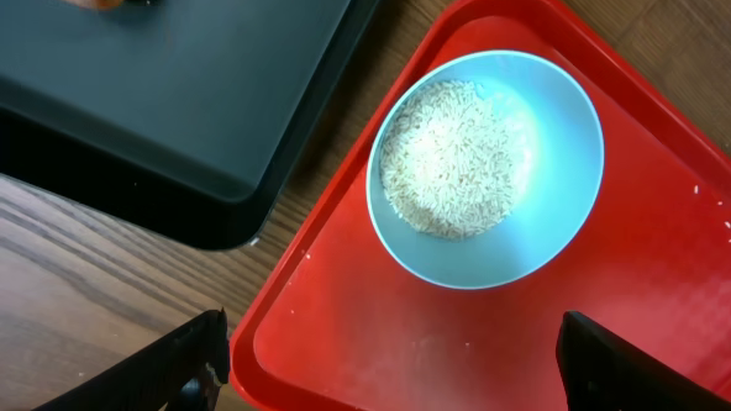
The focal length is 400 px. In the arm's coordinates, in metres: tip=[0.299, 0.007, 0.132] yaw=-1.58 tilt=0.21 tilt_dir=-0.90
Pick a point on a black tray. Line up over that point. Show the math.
Black tray: at (166, 90)
Spot straight below the gripper: (354, 175)
Error right in the picture ≈ -0.092 m
Error up in the picture ≈ 0.046 m
Picture right, in the arm's axes = (cos(yaw), sin(yaw)) = (cos(-1.58), sin(-1.58)) = (-0.009, -1.000)
Picture up, in the arm's axes = (-sin(yaw), cos(yaw)) = (1.000, -0.009)
Move = error right * picture right + error up * picture up = -0.092 * (-0.009, -1.000) + 0.046 * (1.000, -0.009) = (0.047, 0.092) m
Goal = tip + move = (0.299, 0.007) + (0.047, 0.092) = (0.346, 0.099) m
Length of the move = sqrt(0.047^2 + 0.092^2) = 0.103 m
Already lined up (within 0.02 m)? 0.103 >= 0.02, so no
